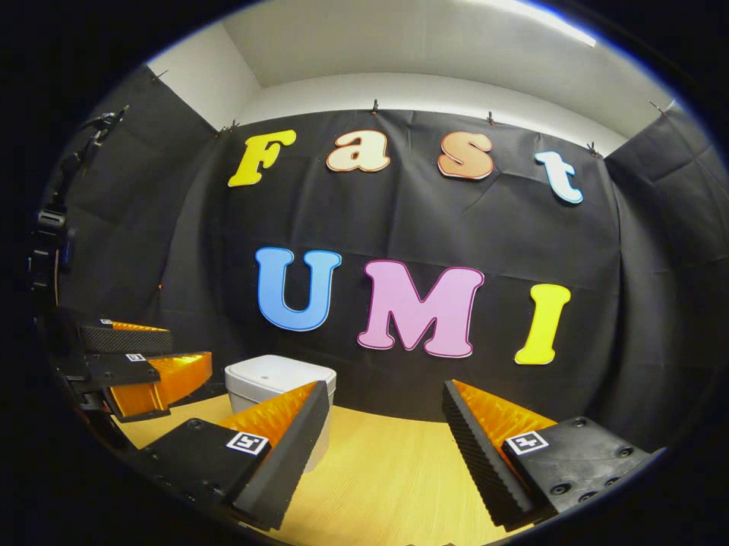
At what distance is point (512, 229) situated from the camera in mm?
650

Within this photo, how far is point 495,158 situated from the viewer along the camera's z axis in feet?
2.299

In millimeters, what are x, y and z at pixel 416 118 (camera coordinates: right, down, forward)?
(204, -740, 808)

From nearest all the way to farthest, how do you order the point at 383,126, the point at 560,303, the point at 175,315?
1. the point at 560,303
2. the point at 175,315
3. the point at 383,126

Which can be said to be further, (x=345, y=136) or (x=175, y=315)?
(x=345, y=136)

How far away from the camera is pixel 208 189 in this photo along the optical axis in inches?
31.61

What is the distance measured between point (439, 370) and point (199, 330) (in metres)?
0.869

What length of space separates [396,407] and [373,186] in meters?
0.867

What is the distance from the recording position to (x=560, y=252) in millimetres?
600

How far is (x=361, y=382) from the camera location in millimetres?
742

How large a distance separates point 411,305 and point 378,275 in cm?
13.9

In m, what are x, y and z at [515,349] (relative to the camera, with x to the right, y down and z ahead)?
(0.467, 0.271, 0.611)

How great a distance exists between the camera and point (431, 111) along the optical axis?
806 mm

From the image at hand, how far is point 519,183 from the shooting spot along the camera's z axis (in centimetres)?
66.4

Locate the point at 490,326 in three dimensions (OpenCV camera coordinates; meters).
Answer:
(0.371, 0.180, 0.635)

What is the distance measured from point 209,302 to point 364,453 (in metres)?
0.792

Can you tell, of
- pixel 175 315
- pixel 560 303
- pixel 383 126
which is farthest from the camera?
pixel 383 126

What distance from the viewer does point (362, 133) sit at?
2.735 ft

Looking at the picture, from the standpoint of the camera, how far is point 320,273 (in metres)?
0.764

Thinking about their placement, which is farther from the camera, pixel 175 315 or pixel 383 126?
pixel 383 126

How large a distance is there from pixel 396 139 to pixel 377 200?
32.9 cm

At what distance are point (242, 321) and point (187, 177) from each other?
0.708 meters
